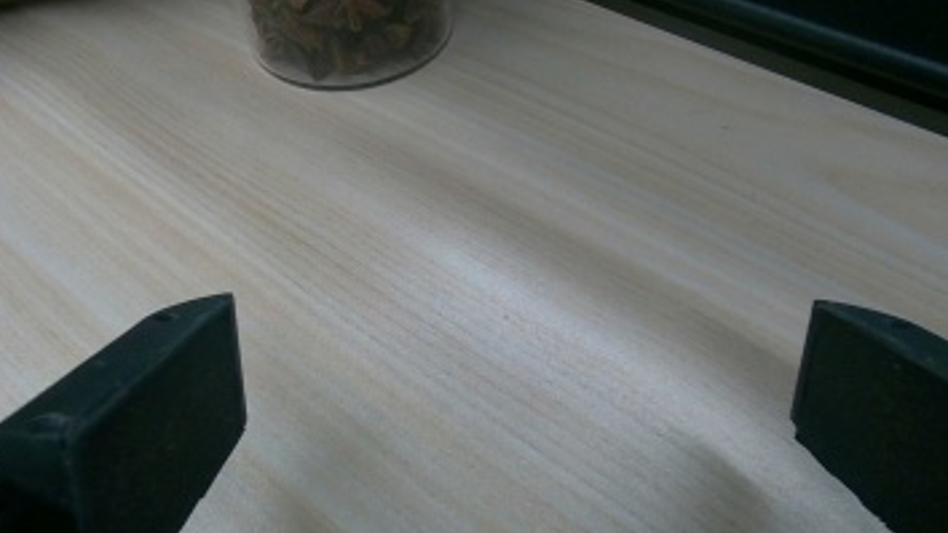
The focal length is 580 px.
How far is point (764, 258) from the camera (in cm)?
13.2
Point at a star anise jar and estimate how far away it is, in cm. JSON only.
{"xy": [341, 6], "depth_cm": 15.3}
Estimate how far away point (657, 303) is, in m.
0.125
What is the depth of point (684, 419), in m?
0.111
